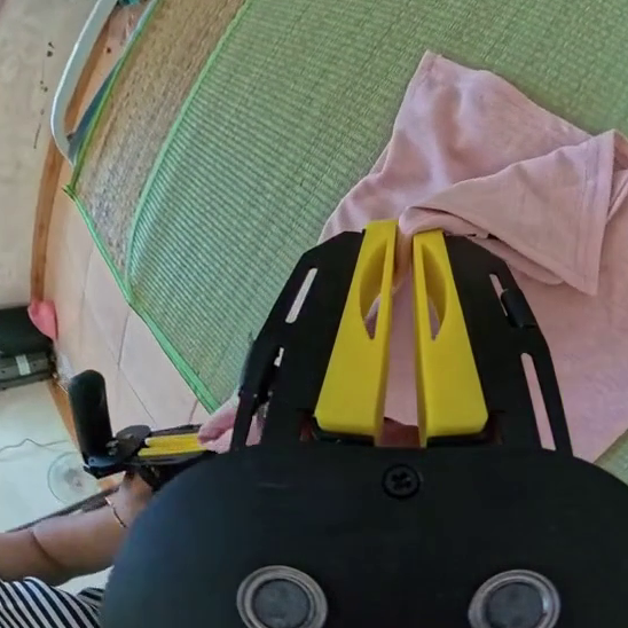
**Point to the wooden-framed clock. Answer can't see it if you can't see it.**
can't see it

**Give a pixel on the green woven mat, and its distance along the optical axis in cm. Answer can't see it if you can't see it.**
(594,7), 9.8 cm

